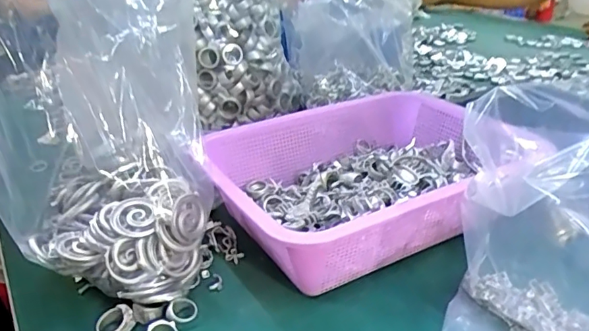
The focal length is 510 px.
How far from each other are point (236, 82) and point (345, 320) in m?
0.342

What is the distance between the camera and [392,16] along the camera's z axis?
2.176 feet

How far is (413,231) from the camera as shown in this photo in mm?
435

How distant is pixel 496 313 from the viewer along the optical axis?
384 mm

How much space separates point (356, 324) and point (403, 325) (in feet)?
0.116

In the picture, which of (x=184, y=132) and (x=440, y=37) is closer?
(x=184, y=132)

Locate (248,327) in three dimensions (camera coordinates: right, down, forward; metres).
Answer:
(-0.035, 0.124, 0.388)

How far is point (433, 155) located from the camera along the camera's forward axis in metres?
0.561

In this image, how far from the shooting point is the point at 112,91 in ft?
1.263

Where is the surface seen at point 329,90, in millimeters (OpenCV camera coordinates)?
(45, -97, 654)

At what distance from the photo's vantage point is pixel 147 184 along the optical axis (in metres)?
0.438

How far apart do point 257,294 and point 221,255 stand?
62 millimetres

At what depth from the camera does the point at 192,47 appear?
58.2 centimetres

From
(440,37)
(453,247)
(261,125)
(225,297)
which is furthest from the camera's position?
(440,37)

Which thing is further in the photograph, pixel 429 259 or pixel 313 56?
pixel 313 56

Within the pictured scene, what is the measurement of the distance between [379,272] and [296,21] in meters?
0.324

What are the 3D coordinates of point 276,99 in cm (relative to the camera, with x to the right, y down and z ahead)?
(-2.4, -8.5, 66.0)

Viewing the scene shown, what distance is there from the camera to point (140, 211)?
0.401 meters

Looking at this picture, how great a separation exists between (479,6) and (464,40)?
16.67 inches

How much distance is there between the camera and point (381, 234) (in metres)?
0.420

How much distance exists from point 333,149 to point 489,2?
43.49 inches

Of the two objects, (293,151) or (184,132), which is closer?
(184,132)

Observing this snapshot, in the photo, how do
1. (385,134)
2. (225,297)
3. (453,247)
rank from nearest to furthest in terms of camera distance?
(225,297) → (453,247) → (385,134)
